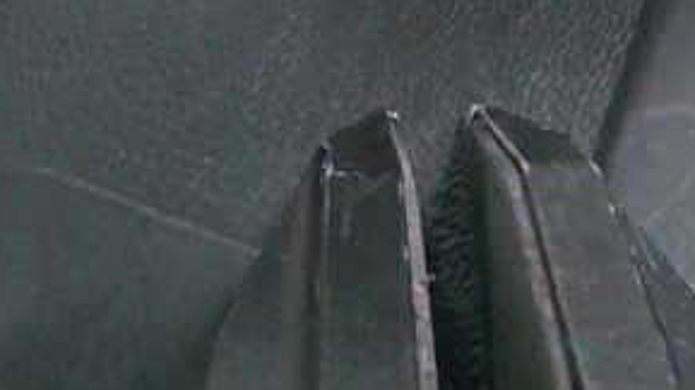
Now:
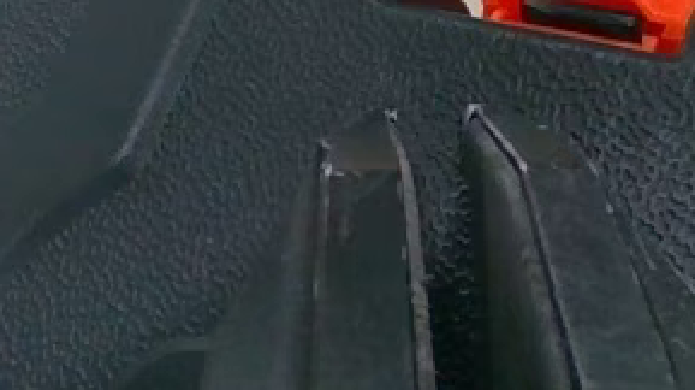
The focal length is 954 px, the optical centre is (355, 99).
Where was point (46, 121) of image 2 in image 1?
out of view
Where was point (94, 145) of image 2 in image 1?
out of view
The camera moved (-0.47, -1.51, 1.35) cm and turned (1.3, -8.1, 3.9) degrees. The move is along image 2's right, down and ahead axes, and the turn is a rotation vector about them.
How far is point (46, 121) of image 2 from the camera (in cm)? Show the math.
In image 1: out of view, so can't triangulate
Depth by eye ≈ 12.8 cm
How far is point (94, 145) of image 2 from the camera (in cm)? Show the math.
In image 1: out of view, so can't triangulate
Depth by eye ≈ 12.4 cm
